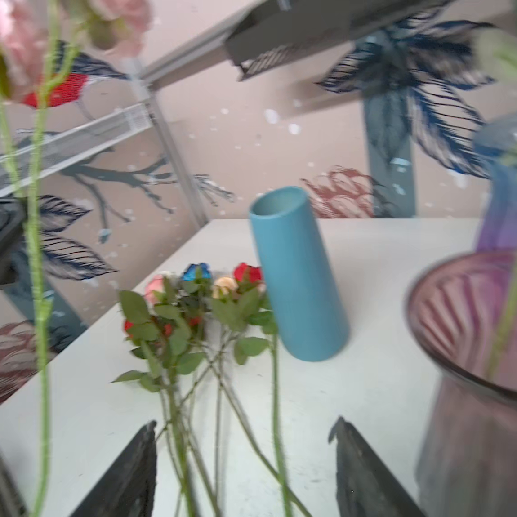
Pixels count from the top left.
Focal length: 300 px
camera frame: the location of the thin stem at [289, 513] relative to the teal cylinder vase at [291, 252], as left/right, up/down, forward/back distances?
8 mm left, 241 mm down, 38 mm back
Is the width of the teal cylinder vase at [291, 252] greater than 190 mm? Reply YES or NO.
NO
